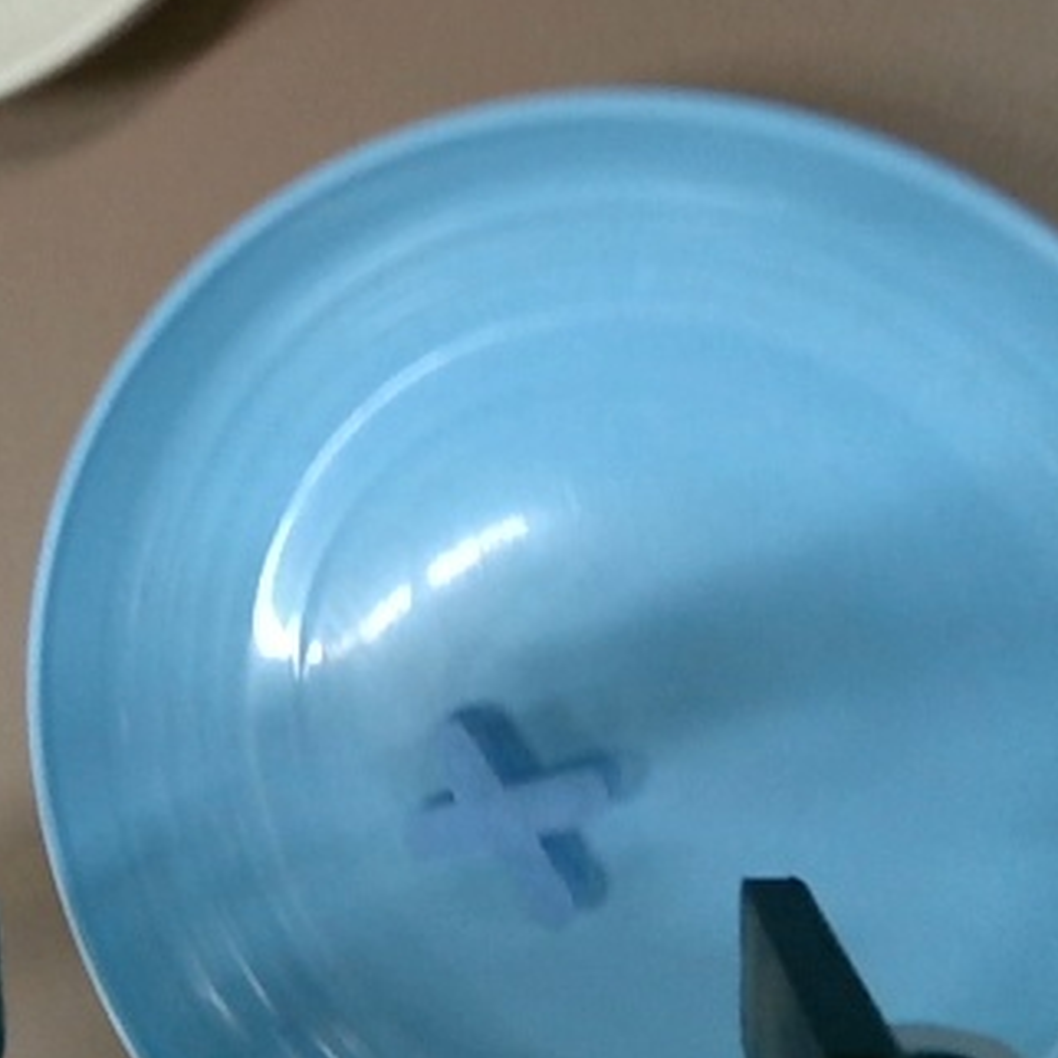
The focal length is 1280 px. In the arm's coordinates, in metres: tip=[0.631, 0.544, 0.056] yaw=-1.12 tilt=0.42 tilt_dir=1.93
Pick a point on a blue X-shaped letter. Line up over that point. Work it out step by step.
Blue X-shaped letter: pixel (517, 816)
Spot straight below the gripper: (511, 778)
Error right in the picture ≈ 0.001 m
Error up in the picture ≈ -0.006 m
Picture right, in the arm's axes = (cos(yaw), sin(yaw)) = (cos(-1.12), sin(-1.12)) = (0.436, -0.900)
Picture up, in the arm's axes = (-sin(yaw), cos(yaw)) = (0.900, 0.436)
Move = error right * picture right + error up * picture up = 0.001 * (0.436, -0.900) + (-0.006) * (0.900, 0.436) = (-0.005, -0.004) m
Target = tip + move = (0.631, 0.544) + (-0.005, -0.004) = (0.626, 0.540) m
Length of the move = sqrt((-0.005)^2 + (-0.004)^2) = 0.006 m
Already lined up (within 0.02 m)? 0.006 < 0.02, so yes
